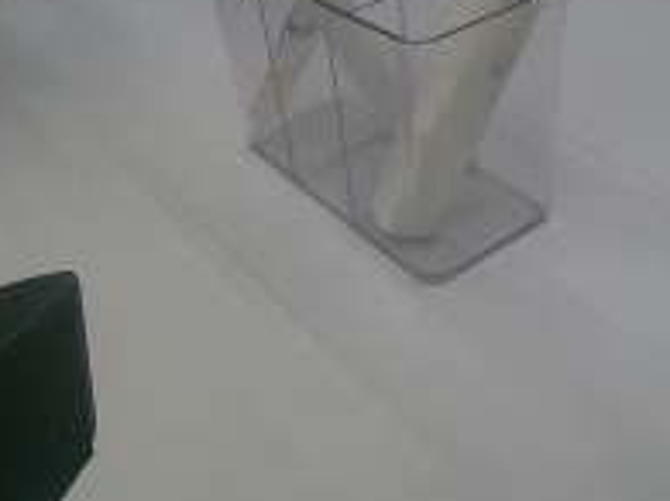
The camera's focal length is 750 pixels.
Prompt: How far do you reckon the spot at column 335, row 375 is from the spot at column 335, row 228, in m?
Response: 0.072 meters

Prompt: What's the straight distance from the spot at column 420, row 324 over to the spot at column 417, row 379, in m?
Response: 0.022 meters

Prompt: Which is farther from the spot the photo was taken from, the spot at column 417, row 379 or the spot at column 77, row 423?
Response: The spot at column 417, row 379

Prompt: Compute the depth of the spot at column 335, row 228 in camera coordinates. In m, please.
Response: 0.279 meters

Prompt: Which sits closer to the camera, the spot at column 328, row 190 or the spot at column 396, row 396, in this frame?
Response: The spot at column 396, row 396

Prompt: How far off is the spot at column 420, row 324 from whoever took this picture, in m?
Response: 0.236 meters

